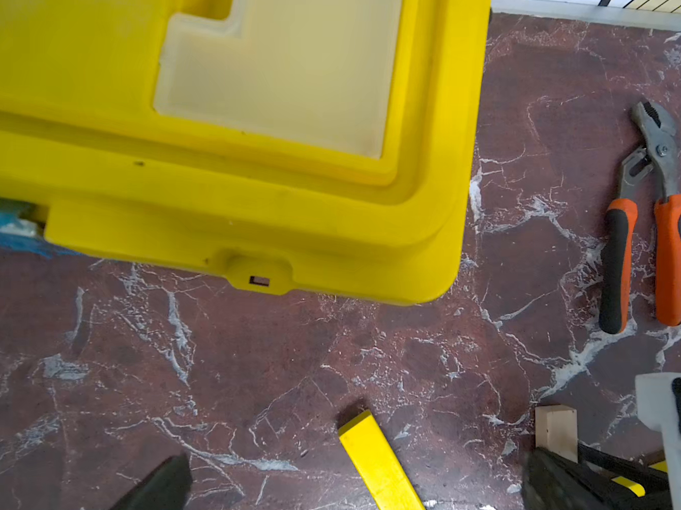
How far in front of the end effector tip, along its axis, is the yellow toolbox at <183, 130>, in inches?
1.7 in
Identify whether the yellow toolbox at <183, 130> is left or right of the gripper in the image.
left
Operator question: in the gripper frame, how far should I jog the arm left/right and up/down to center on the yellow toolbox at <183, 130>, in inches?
left 1.9 in, up 3.1 in
